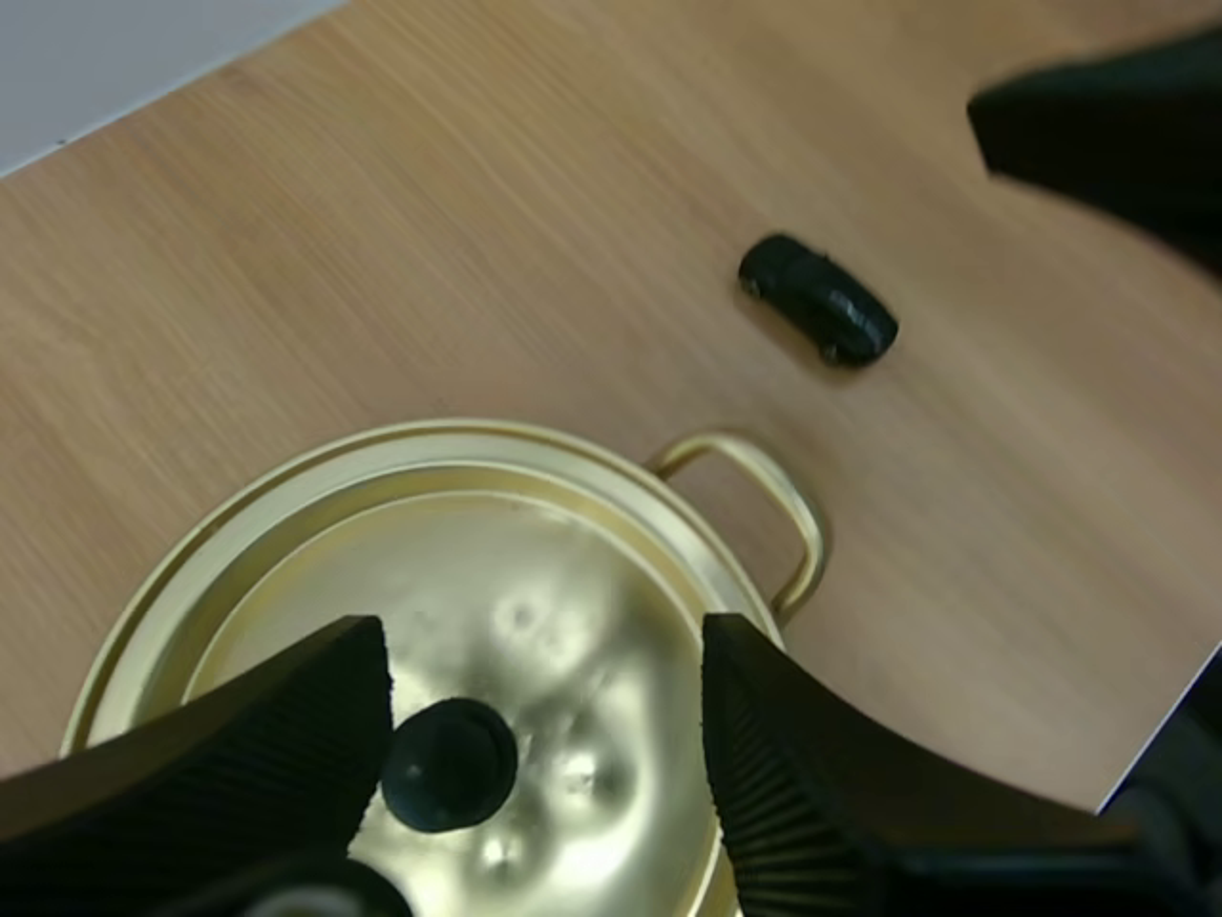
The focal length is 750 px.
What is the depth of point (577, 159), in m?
0.32
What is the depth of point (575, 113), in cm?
33.0
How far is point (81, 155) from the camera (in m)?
0.30
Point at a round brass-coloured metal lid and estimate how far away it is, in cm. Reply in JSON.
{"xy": [541, 581], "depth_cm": 19.5}
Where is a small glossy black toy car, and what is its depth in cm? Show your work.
Position in the image: (812, 291)
Endpoints: (754, 244), (879, 354)
Size in the image = √((879 - 754)² + (354 - 244)²) = 167 px
Physical size ≈ 6.6 cm
Distance = focal length × physical size / size in the image = 750 × 6.6 / 167 = 29.6 cm
